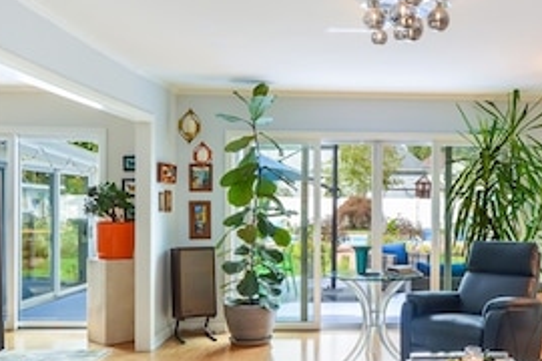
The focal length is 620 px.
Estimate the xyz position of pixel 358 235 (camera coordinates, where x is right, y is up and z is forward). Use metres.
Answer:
(0.88, -0.55, 6.07)

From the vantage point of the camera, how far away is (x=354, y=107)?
6018 millimetres

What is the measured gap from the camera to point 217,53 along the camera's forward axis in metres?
4.64

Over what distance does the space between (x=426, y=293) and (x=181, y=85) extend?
302cm

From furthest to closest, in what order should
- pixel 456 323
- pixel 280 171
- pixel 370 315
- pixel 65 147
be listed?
pixel 65 147, pixel 280 171, pixel 370 315, pixel 456 323

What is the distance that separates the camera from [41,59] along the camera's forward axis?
3.75 m

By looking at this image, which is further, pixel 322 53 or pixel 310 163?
pixel 310 163

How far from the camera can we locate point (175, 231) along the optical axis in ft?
20.1

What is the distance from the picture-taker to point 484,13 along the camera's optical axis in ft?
11.0

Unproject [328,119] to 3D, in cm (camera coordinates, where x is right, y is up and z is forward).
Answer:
(58, 59, 605)

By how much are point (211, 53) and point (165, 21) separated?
0.78 m

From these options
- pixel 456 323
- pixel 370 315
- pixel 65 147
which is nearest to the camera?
pixel 456 323

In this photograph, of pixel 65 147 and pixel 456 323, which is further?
pixel 65 147

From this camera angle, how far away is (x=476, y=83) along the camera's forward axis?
5263 millimetres

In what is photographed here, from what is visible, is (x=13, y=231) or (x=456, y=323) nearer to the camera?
(x=456, y=323)

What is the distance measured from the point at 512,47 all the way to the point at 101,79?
2.84m

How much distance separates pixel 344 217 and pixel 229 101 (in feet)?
5.17

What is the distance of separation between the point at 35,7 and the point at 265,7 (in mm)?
1233

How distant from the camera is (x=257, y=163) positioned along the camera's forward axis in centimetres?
576

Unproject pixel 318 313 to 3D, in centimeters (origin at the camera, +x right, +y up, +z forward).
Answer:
(48, -131, 602)

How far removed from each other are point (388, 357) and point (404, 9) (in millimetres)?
3016

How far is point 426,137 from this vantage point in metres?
5.90

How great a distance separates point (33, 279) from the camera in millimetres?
7210
